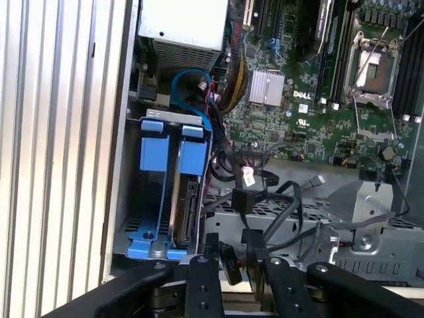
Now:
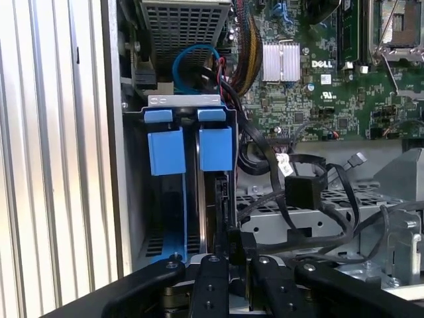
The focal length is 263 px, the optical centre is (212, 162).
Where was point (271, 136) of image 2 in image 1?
[248, 149]
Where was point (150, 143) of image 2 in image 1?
[142, 145]
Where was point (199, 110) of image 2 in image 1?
[184, 126]
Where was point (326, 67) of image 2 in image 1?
[305, 98]
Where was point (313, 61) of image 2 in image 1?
[295, 91]
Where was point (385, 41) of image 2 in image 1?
[358, 85]
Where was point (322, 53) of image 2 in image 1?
[303, 86]
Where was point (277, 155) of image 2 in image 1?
[244, 168]
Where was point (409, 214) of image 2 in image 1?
[334, 232]
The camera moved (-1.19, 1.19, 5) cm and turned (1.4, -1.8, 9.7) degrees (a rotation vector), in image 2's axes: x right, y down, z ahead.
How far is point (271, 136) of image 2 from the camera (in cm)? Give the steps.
In image 1: (248, 149)
Lens distortion: small
With the camera's turn undone = (248, 149) rotated by (-1.4, 1.8, -9.7) degrees = (254, 149)
Parallax in x = 254 - 271 = -17 px
Pixels from centre = 254 - 212 = 42 px
Depth = (focal length * move right - pixels from centre * move ahead) / parallax = (263 * (-1.19) - 42 * 5) / (-17) = (-312.97 - 210) / (-17) = -522.97 / (-17) = 30.8 cm
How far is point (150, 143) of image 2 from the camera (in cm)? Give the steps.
In image 1: (142, 145)
Lens distortion: small
With the camera's turn undone = (142, 145) rotated by (-1.4, 1.8, -9.7) degrees = (149, 163)
Parallax in y = 163 - 143 = 20 px
Pixels from centre = 163 - 162 = 1 px
Depth = (focal length * move down - pixels from centre * move ahead) / parallax = (263 * 1.19 - 1 * 5) / 20 = (312.97 - 5) / 20 = 307.97 / 20 = 15.4 cm
